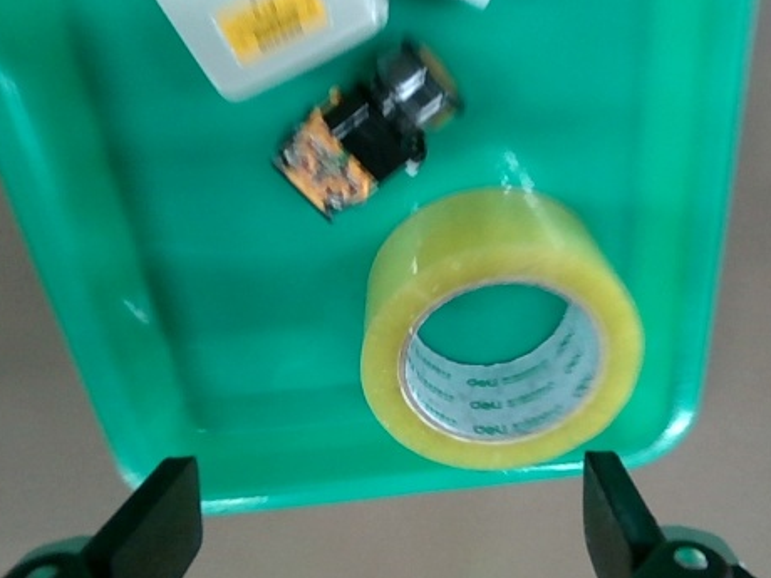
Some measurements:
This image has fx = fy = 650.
Ignoring the half of the frame that the tape is missing from, which half remains to look at, left or right? Answer: right
When adding a border on one side to centre the green tray near (208, 297), which side gets the border, right or left? Answer: left
Would turning the camera to the right make the tape drift toward the edge of the frame? Answer: no
